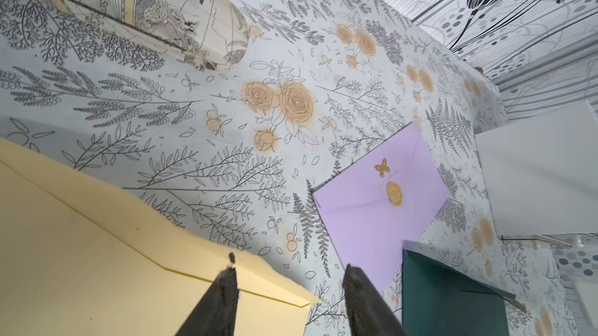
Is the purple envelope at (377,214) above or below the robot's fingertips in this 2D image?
above

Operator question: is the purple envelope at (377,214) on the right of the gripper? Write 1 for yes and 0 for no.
1

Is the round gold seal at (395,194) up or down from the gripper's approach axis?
down

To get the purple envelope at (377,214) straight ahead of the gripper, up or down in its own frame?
down

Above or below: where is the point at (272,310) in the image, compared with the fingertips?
below

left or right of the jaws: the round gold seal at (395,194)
right

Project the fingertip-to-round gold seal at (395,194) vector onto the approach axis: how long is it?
17 cm

